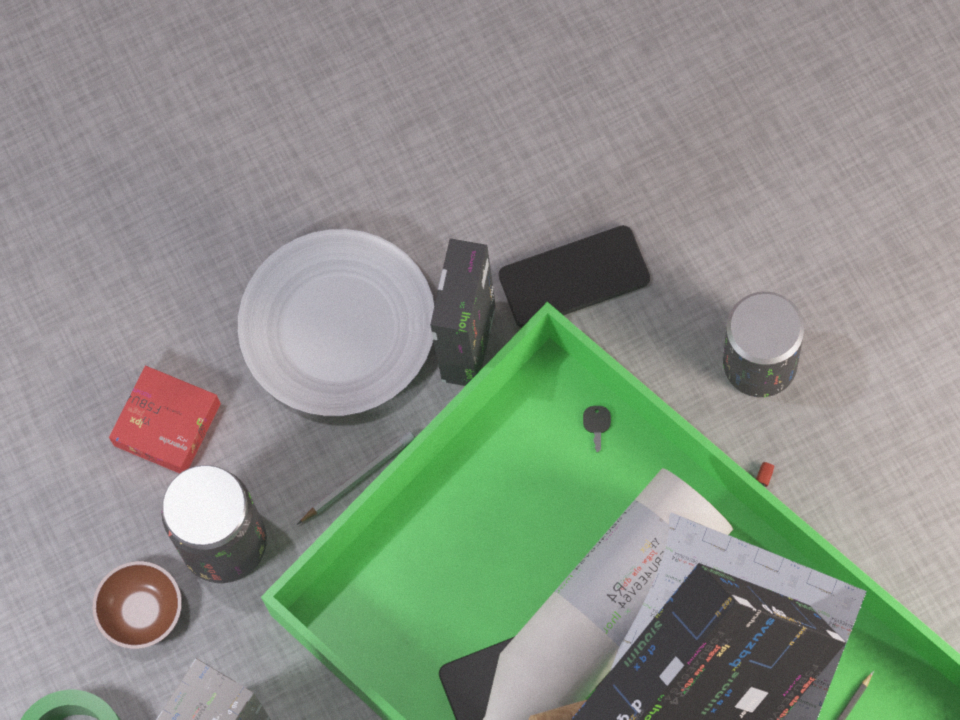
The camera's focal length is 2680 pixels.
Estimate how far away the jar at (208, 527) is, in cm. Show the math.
Real size ≈ 8.3 cm
Edge pixels: (175, 546), (252, 502)
Size in the image = sqrt((252 - 175)^2 + (546 - 502)^2) = 89 px
Distance = focal length * real size / size in the image = 2680 * 8.3 / 89 = 249.9 cm
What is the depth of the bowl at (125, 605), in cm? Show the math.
Real size ≈ 8.4 cm
Edge pixels: (93, 605), (180, 605)
Size in the image = 180 - 93 = 87 px
Distance = focal length * real size / size in the image = 2680 * 8.4 / 87 = 258.8 cm
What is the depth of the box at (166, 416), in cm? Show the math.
Real size ≈ 8.6 cm
Edge pixels: (146, 458), (184, 381)
Size in the image = sqrt((184 - 146)^2 + (458 - 381)^2) = 86 px
Distance = focal length * real size / size in the image = 2680 * 8.6 / 86 = 268.0 cm
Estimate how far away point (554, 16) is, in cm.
280.0
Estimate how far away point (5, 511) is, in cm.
265.4
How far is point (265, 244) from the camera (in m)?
2.733
